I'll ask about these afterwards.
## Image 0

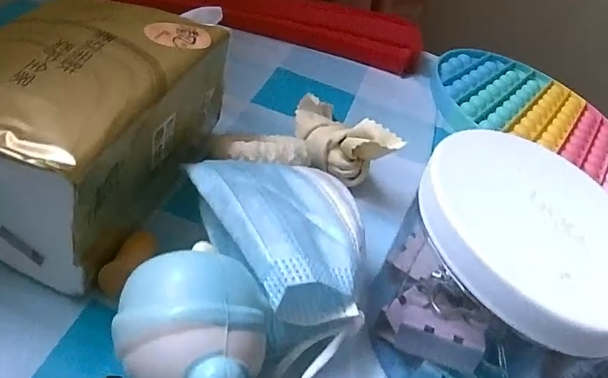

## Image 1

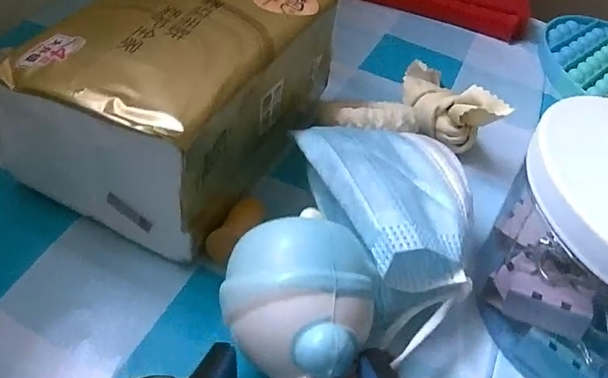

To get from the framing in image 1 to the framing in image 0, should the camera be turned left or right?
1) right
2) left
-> 1
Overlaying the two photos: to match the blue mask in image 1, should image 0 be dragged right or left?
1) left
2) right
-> 2
